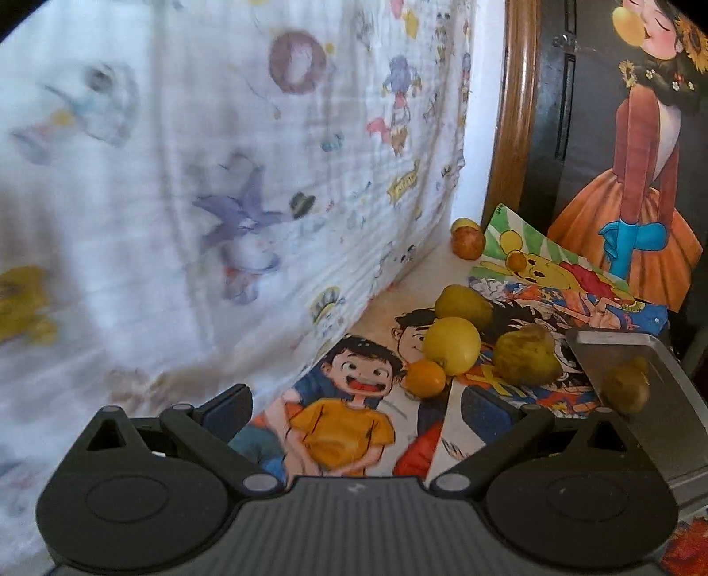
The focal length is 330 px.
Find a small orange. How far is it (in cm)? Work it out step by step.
Position in the image: (426, 379)
Edge pixels: (419, 397), (431, 360)
Size in the image = √((431 - 419)² + (397 - 360)²) = 39 px
True size ≈ 3.4 cm
Distance from the camera = focal length · true size / size in the image = 330 · 3.4 / 39 = 28.8 cm
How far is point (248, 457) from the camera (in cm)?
20.2
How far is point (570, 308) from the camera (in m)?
0.435
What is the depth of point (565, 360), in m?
0.344
